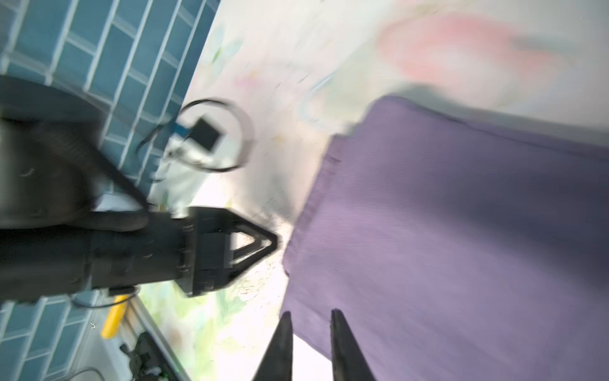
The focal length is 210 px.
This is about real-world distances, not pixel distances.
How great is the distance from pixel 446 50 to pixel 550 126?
0.117 metres

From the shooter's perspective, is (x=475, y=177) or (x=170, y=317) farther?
(x=170, y=317)

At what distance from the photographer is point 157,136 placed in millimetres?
480

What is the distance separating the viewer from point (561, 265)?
0.482 feet

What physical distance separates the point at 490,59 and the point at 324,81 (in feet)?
0.591

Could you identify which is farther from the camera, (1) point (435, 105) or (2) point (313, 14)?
(2) point (313, 14)

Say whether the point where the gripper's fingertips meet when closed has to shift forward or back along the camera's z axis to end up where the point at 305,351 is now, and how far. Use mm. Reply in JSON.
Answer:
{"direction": "back", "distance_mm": 24}

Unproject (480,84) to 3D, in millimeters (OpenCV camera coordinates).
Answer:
(169, -104, 211)

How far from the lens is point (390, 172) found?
206 millimetres

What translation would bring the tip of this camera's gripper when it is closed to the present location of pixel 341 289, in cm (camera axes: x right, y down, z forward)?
(3.4, 3.5, 12.0)

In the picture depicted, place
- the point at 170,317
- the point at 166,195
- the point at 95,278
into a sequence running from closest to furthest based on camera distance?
the point at 95,278 → the point at 170,317 → the point at 166,195

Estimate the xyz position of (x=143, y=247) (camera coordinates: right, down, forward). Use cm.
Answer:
(-12.0, 3.4, 15.5)

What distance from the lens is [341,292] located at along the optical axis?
21.5cm

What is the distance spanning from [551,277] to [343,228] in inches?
5.93

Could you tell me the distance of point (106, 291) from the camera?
16.0cm

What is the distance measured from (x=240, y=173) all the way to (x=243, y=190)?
28 mm

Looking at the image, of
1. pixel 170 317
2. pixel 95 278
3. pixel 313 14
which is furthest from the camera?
pixel 170 317

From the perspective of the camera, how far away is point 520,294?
15.5cm

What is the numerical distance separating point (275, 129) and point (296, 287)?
214mm

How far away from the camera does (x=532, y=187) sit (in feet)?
0.548

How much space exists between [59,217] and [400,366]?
0.262 meters

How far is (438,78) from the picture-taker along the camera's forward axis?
229 millimetres

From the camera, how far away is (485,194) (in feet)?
0.579

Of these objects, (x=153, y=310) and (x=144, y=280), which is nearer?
(x=144, y=280)

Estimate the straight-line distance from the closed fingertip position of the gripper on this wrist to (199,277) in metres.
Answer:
0.115

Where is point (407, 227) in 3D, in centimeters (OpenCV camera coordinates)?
(8.9, 2.5, 19.3)

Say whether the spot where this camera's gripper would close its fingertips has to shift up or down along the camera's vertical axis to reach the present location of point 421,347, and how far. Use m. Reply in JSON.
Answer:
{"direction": "down", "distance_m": 0.067}
